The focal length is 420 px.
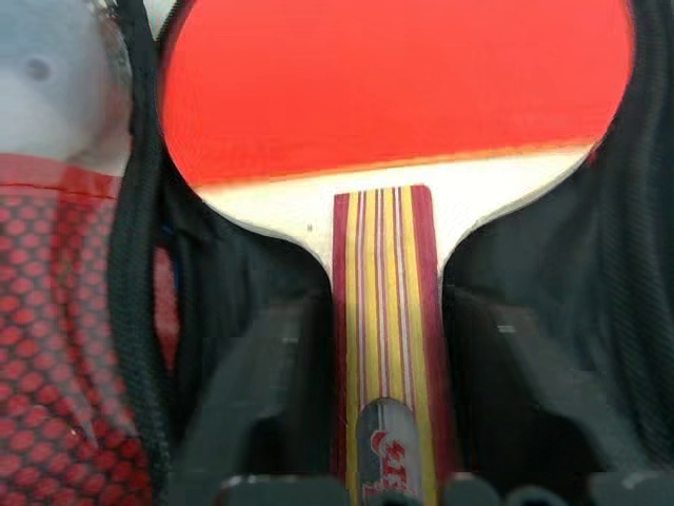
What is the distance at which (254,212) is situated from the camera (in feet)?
0.351

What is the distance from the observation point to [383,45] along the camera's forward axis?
0.387 ft

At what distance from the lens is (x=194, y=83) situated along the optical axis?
0.122 m

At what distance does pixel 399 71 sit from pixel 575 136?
4.9 cm

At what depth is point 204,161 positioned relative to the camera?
0.114 m

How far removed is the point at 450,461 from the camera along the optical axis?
0.076 m

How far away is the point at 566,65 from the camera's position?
0.107 m

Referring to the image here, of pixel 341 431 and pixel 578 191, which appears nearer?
pixel 341 431

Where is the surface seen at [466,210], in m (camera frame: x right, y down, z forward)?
(0.032, -0.010, 0.099)

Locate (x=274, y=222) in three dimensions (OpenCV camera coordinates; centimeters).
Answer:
(-1.4, -0.7, 10.5)

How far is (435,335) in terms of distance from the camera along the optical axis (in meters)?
0.083

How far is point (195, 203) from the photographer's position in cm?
12.5

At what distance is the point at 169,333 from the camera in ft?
0.343

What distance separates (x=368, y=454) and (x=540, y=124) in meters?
0.088

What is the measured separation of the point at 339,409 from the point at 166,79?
105 mm

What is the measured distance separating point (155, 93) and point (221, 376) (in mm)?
95

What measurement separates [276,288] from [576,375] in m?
0.072

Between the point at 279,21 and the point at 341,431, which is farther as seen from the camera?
the point at 279,21

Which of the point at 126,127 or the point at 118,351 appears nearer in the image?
the point at 118,351

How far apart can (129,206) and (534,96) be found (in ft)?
0.375

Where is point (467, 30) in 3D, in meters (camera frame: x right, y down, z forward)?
(0.038, -0.062, 0.115)
